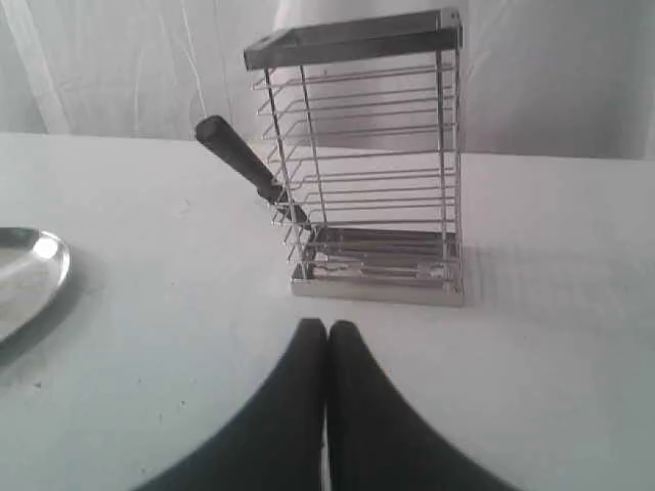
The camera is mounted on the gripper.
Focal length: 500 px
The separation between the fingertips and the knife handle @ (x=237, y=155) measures 27.7 centimeters.
